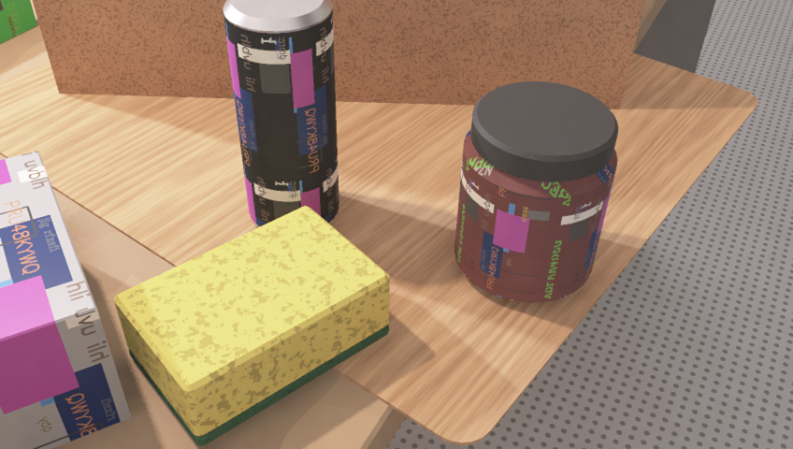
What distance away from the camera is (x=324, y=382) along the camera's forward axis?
384 millimetres

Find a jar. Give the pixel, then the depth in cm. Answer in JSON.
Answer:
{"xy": [534, 190], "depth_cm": 37.2}

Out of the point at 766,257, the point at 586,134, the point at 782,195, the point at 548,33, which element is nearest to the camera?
the point at 586,134

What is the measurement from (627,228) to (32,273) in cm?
31.8

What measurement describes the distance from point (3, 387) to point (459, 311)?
214 mm

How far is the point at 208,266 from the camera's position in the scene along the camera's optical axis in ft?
1.252

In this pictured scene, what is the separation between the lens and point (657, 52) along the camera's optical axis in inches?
49.60

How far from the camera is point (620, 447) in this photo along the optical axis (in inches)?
45.02

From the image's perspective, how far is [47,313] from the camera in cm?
31.6

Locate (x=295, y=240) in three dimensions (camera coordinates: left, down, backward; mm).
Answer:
(50, 8, -397)

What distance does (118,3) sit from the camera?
0.529 metres

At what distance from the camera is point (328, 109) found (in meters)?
0.418

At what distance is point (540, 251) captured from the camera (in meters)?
0.393

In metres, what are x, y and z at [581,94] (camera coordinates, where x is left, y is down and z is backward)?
(-0.093, -0.065, -0.403)

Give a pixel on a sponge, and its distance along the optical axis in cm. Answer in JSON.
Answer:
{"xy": [253, 320], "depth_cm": 35.6}

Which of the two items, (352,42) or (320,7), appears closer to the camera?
(320,7)

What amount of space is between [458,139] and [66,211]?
0.250 meters

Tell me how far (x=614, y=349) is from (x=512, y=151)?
3.255 ft

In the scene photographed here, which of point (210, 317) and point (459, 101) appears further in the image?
point (459, 101)
